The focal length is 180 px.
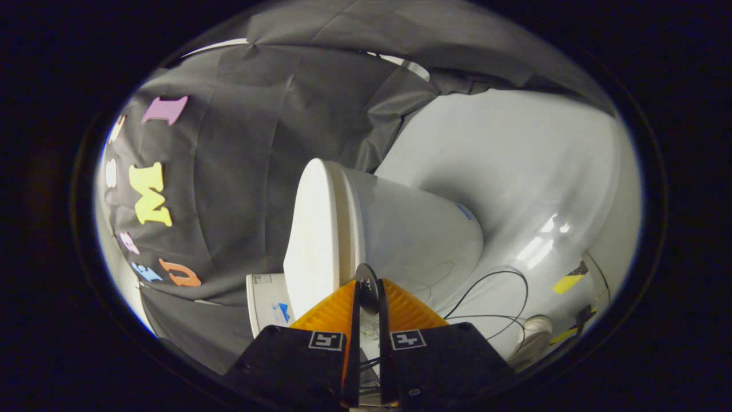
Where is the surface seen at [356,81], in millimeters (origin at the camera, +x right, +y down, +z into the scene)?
(-51, -511, 486)

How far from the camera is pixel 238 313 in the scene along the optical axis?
0.796m

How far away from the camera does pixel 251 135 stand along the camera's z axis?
0.509 m

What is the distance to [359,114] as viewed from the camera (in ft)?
2.069

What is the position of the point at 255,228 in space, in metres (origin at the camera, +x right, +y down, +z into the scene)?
(-0.538, 0.100, 0.731)

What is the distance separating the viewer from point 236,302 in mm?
855

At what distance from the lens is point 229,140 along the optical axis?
0.466 metres

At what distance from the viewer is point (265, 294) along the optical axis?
1.396 ft

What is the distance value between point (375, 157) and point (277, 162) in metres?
0.414

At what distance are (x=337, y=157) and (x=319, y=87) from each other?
1.161 feet

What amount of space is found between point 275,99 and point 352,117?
12.28 inches

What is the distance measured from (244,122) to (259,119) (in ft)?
0.194

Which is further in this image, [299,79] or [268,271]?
[268,271]

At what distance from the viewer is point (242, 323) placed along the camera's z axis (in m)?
0.751

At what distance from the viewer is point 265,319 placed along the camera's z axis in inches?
13.70

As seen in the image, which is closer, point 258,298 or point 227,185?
point 258,298

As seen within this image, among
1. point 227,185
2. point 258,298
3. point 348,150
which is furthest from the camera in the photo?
point 348,150

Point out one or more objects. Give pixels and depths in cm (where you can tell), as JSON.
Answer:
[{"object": "toilet lid", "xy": [314, 240]}, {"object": "black cloth wall", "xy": [246, 171], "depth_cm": 57.5}]
